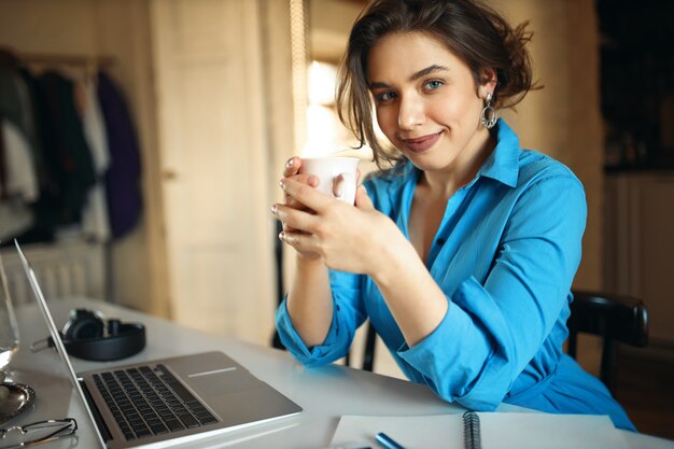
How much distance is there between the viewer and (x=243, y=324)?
11.5 feet

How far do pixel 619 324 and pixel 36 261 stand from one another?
324 cm

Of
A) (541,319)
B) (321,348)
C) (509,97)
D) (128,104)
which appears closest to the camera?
(541,319)

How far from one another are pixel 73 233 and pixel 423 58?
3.17m

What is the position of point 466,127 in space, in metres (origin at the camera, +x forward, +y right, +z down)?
(1.06, 0.23, -0.17)

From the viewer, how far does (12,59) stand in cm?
319

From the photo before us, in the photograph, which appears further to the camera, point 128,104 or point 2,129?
point 128,104

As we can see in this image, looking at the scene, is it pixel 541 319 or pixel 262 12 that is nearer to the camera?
pixel 541 319

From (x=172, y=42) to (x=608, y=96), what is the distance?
2800 mm

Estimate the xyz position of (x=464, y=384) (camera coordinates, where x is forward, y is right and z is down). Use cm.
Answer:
(78, 16, 21)

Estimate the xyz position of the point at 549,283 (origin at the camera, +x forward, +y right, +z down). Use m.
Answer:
(0.86, 0.30, 0.08)

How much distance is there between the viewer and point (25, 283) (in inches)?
133

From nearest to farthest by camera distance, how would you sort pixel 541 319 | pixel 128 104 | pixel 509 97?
pixel 541 319 < pixel 509 97 < pixel 128 104

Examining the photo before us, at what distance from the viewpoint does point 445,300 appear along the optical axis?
2.49ft

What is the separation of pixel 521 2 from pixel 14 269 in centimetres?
291

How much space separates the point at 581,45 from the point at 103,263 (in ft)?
9.95

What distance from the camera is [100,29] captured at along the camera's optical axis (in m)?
3.86

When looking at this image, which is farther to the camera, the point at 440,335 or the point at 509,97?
the point at 509,97

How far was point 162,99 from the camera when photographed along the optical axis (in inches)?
132

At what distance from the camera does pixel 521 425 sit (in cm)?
72

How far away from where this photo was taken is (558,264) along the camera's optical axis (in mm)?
880

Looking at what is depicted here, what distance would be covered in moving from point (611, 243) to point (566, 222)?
2.79 meters

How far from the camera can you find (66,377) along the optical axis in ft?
3.29
